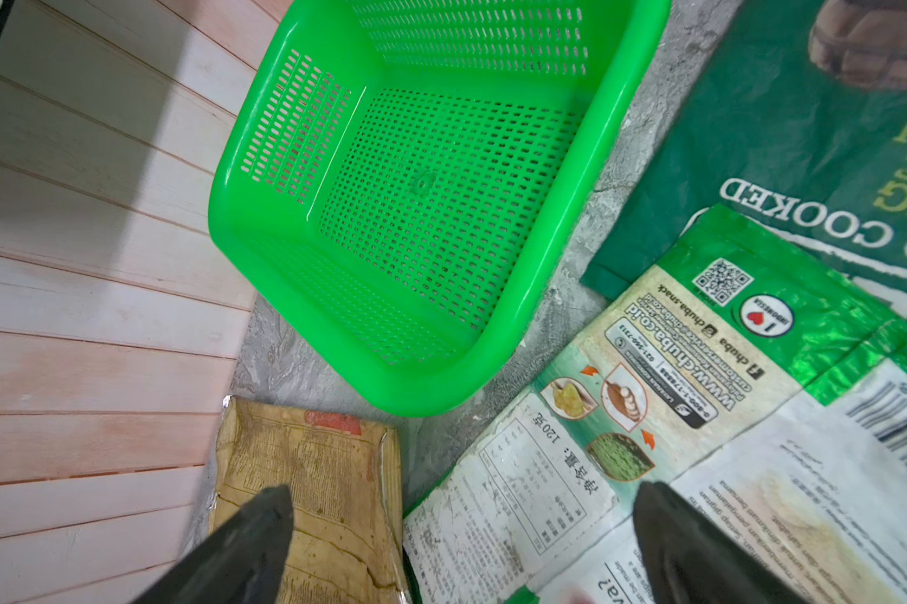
Would the hand remain short of the dark green bag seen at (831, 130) following a 300mm forward move along its axis? (yes/no)
no
how far left-right is the dark green bag relative to the hand
I need it in mm.
right 180mm
Euclidean distance, fingertips → the green basket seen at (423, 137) in mm?
315mm
how far up or down should you move the gripper, in its own frame, to line up on the dark green bag in mm?
up 73mm
